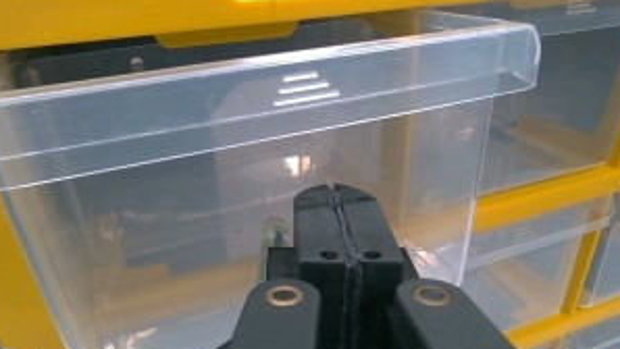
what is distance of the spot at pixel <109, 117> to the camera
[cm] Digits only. 6.7
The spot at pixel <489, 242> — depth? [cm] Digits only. 20.2
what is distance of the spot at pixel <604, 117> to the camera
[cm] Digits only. 21.1
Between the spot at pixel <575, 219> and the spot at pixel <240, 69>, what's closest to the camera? spot at pixel <240, 69>
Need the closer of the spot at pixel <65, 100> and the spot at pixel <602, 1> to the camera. spot at pixel <65, 100>
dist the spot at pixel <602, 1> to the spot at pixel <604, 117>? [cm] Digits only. 6.3
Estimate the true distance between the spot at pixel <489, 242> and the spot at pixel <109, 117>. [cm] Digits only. 17.8
